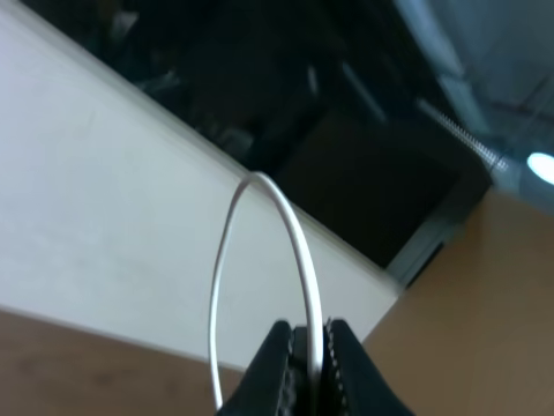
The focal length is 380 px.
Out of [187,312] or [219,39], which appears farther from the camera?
[187,312]

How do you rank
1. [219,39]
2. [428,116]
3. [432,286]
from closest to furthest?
[219,39] < [428,116] < [432,286]

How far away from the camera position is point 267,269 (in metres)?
0.793

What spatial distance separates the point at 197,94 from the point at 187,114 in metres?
0.037

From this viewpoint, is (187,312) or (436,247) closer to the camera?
(187,312)

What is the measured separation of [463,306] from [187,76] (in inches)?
32.51

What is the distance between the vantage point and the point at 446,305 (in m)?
0.943

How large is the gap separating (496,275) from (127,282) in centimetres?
83.5

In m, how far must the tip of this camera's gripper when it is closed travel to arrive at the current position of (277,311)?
0.792

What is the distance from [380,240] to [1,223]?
0.809 metres

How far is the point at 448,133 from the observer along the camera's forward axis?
96.2cm

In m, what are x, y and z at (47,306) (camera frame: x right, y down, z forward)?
(-0.360, 0.156, 0.620)

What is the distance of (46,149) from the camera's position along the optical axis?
1.727 feet

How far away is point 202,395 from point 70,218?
399mm

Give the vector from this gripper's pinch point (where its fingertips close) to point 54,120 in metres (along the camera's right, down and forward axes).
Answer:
(-0.298, -0.149, 0.421)

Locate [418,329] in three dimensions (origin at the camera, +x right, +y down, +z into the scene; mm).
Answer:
(377, 324, 965)

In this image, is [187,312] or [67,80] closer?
[67,80]

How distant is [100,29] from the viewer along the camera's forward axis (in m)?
0.516

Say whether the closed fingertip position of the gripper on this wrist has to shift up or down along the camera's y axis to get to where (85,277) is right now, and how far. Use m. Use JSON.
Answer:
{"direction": "down", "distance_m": 0.078}

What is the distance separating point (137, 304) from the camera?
69.1 cm

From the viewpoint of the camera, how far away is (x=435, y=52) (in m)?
0.829

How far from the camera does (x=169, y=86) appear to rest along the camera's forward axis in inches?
23.09

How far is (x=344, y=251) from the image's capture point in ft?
2.919

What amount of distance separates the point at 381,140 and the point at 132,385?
700 millimetres

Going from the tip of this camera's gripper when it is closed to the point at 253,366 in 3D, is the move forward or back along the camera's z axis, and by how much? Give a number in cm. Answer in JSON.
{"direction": "back", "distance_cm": 2.6}

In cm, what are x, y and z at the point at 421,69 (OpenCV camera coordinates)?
(33.3, -31.7, 83.2)

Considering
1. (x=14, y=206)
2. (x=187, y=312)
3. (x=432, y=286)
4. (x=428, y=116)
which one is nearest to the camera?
(x=14, y=206)
